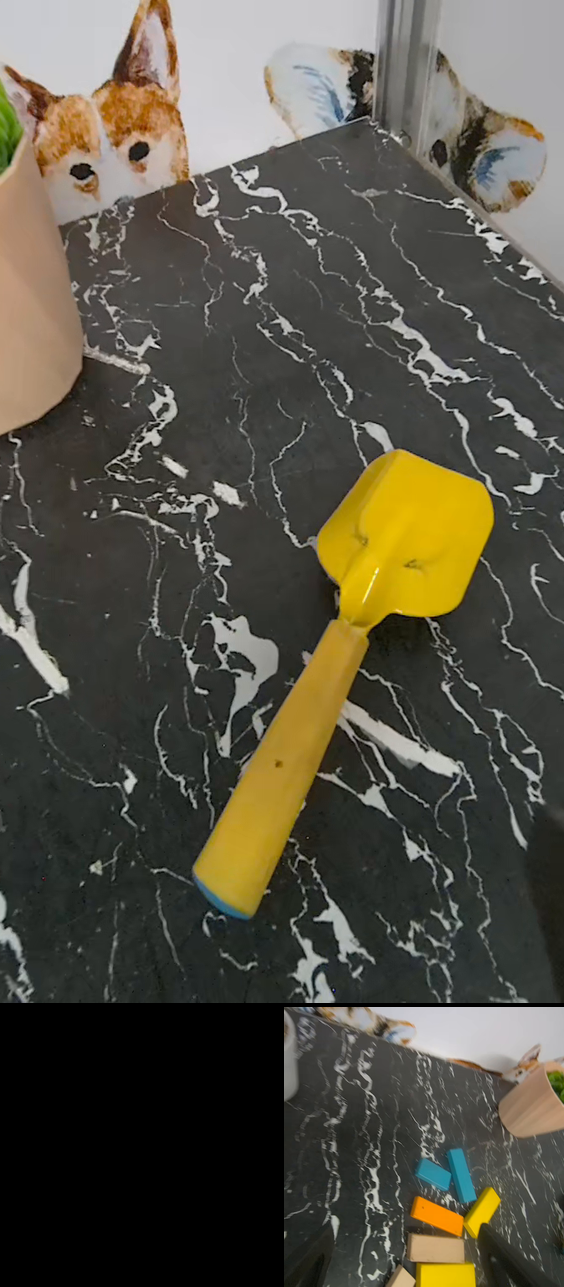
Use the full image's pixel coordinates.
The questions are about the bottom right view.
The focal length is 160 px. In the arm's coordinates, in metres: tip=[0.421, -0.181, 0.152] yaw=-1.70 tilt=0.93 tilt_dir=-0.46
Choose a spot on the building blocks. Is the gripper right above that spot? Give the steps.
Building blocks: pixel (436, 1217)
Spot straight below the gripper: (365, 1221)
Error right in the image ≈ 0.105 m
Error up in the image ≈ 0.005 m
Image right, in the arm's axes = (cos(yaw), sin(yaw)) = (cos(-1.70), sin(-1.70)) = (-0.129, -0.992)
Image up, in the arm's axes = (-sin(yaw), cos(yaw)) = (0.992, -0.129)
Move = error right × image right + error up × image up = 0.105 × (-0.129, -0.992) + 0.005 × (0.992, -0.129) = (-0.009, -0.105) m
New position = tip + move = (0.421, -0.181) + (-0.009, -0.105) = (0.412, -0.286) m
Distance to move = √((-0.009)² + (-0.105)²) = 0.105 m
Lined up (within 0.02 m)? 0.105 ≥ 0.02, so no
